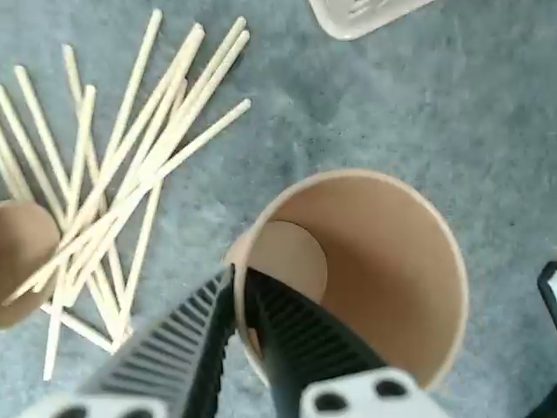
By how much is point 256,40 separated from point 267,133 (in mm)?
47

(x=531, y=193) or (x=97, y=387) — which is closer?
(x=97, y=387)

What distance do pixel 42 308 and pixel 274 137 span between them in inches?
7.50

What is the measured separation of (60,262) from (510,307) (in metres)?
0.27

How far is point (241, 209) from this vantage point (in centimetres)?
22.6

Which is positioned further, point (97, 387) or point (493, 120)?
point (493, 120)

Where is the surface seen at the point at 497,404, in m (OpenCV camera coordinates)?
(0.138, 0.122, 0.241)

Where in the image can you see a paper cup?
[374, 260]

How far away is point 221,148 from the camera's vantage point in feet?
0.71

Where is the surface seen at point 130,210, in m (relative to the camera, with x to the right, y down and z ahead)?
(-0.084, 0.004, 0.235)

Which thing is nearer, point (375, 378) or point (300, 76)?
point (375, 378)

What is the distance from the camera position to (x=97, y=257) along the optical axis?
0.802 feet

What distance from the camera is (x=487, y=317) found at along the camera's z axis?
22.8 cm

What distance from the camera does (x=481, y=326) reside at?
0.754ft

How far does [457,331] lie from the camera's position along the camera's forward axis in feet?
0.42

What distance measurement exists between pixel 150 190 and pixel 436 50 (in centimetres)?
17.0

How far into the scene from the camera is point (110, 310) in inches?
9.97

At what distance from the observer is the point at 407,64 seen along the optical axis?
198 mm
